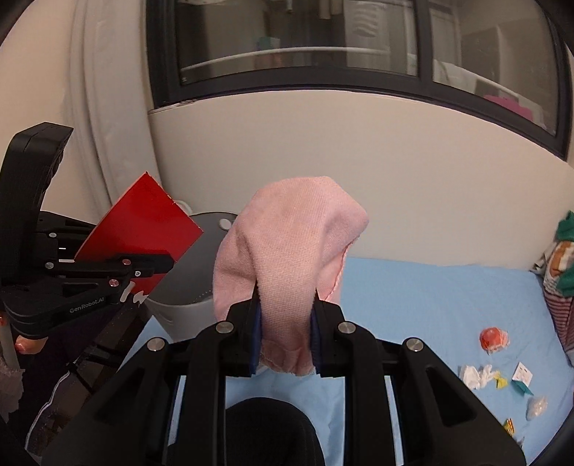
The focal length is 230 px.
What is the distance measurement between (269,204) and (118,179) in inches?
23.70

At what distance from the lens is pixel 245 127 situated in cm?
54.1

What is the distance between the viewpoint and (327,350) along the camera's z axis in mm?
69

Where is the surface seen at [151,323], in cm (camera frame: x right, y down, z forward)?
(-36.9, 25.0, 50.1)

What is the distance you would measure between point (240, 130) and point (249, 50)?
0.26 metres

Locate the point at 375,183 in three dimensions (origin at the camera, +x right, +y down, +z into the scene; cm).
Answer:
(23.3, -12.9, 54.9)

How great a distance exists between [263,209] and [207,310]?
0.573ft

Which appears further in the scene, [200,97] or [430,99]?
[200,97]

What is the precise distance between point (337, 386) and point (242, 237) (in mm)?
423

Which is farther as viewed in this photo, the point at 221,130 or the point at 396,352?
the point at 221,130

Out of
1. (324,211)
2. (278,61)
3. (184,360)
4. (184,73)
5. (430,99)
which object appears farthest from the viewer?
(184,73)

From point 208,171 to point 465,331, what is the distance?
87.2 centimetres

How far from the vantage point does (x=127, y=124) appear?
0.44 m

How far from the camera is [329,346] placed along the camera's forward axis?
72 millimetres

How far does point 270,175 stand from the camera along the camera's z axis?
23.73 inches

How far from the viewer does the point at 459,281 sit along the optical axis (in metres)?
0.56

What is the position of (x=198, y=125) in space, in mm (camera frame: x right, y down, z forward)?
(-252, -306, 559)

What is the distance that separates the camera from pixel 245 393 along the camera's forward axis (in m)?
0.37

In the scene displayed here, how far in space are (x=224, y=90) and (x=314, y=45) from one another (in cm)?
28.6

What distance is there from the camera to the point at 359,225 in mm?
132

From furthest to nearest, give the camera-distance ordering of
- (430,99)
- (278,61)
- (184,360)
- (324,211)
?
(278,61)
(430,99)
(324,211)
(184,360)

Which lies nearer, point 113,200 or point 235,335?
point 235,335

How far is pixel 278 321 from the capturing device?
0.10 meters
